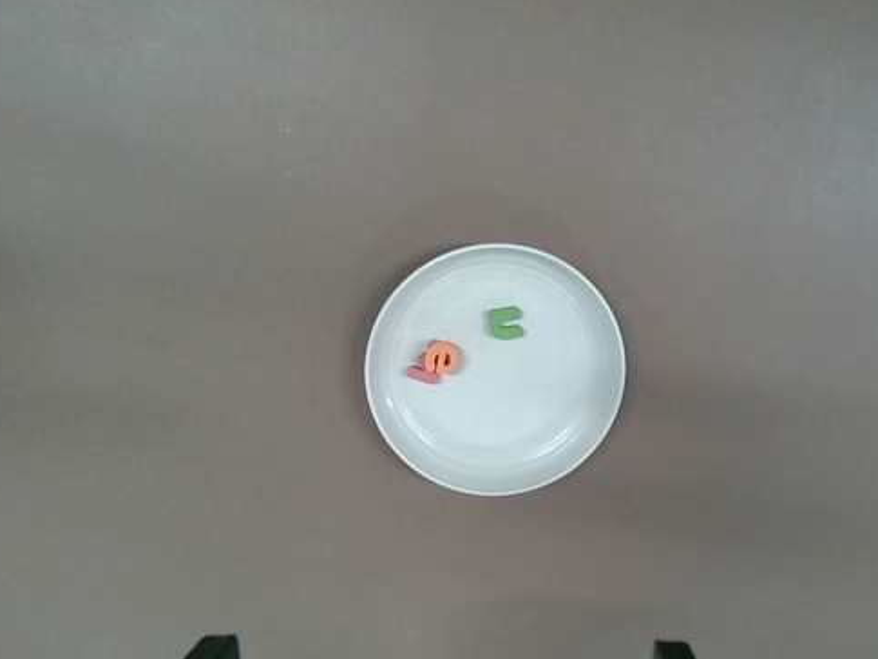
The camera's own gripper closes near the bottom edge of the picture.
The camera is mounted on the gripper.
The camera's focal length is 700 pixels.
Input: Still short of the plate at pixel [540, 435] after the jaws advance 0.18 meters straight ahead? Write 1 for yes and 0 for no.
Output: 1
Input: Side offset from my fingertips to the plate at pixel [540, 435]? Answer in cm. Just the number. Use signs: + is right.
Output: +4.9
